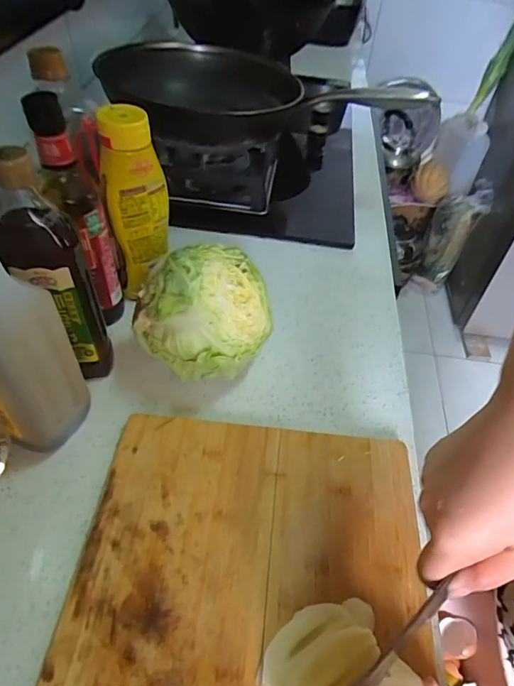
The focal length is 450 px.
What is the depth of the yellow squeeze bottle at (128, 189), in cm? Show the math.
Endpoints: (98, 107), (137, 298)
True size ≈ 23.6 cm
Size in the image = sqrt((137 - 98)^2 + (298 - 107)^2) = 195 px
Distance from the camera = focal length * true size / size in the image = 450 * 23.6 / 195 = 54.5 cm
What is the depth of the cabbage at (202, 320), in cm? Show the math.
Endpoints: (132, 316), (272, 316)
True size ≈ 15.8 cm
Size in the image = 272 - 132 = 140 px
Distance from the camera = focal length * true size / size in the image = 450 * 15.8 / 140 = 50.8 cm
